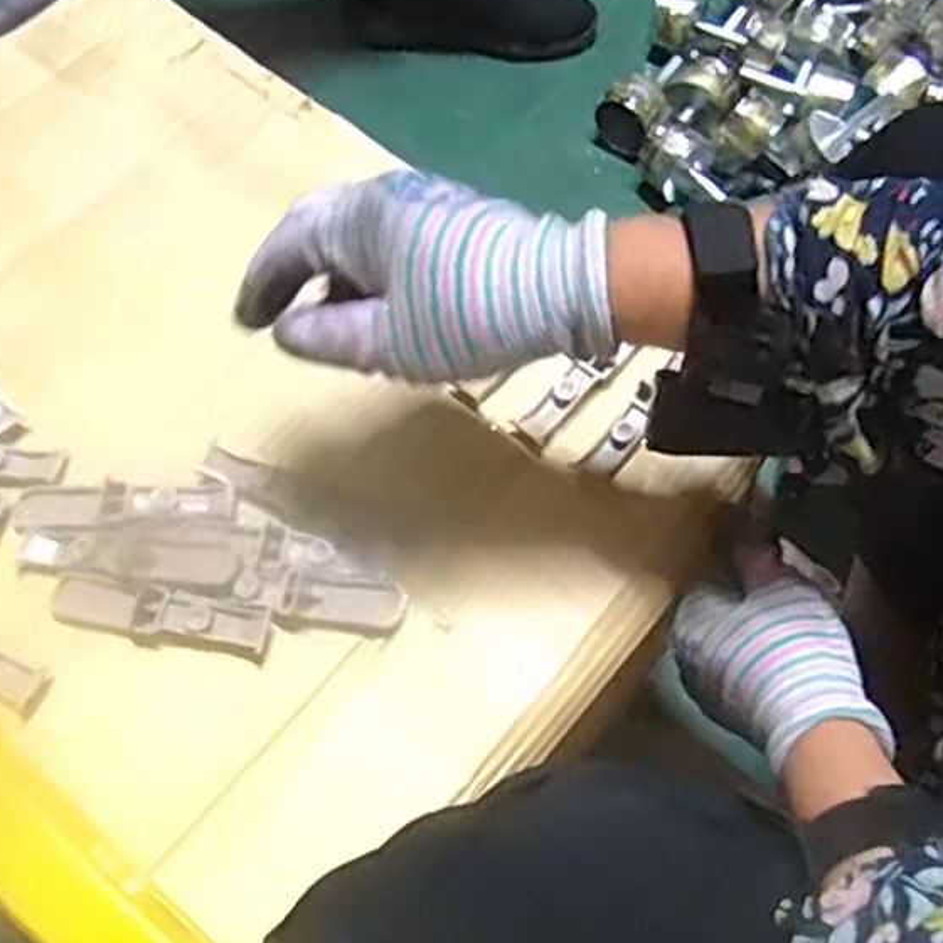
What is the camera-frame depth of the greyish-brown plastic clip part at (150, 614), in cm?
43.5
